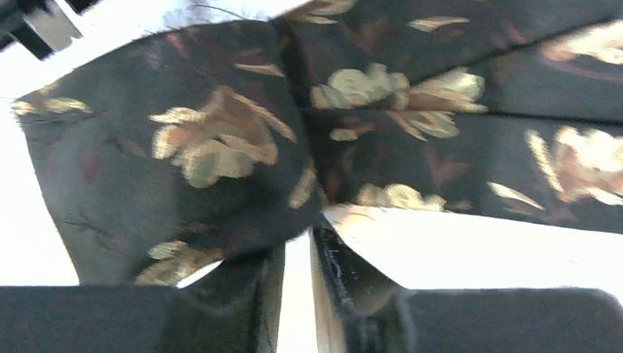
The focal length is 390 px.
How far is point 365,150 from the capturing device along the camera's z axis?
13.2 centimetres

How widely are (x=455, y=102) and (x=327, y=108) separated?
1.63 inches

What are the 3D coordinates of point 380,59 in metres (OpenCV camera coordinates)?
(0.023, -0.039, 0.132)

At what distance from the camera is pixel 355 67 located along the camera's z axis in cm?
13.4

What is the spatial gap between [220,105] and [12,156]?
15.1 cm

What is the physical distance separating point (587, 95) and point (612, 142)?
1.5cm

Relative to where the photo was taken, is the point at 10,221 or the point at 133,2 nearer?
the point at 133,2

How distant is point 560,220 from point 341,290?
0.08 metres

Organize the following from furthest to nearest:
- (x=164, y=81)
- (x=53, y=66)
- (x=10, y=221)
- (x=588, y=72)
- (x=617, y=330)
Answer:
(x=10, y=221) > (x=53, y=66) > (x=588, y=72) > (x=164, y=81) > (x=617, y=330)

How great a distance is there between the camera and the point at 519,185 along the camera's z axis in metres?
0.12

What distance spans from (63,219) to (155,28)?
3.27 inches

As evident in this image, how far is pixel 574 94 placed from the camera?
11.7cm

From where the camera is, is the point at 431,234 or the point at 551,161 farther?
the point at 431,234

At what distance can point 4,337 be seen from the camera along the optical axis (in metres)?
0.03

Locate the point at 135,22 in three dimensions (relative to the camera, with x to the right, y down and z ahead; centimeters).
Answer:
(-6.8, -6.0, 14.9)

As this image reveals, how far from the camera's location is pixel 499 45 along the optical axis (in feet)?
0.40

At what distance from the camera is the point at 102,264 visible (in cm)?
9.8

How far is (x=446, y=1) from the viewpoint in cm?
12.3

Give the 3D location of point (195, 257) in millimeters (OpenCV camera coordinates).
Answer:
(-29, 20, 96)

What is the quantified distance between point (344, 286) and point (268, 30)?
71 millimetres

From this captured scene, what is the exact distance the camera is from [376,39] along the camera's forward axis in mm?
130

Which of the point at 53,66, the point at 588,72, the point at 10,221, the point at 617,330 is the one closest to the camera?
the point at 617,330
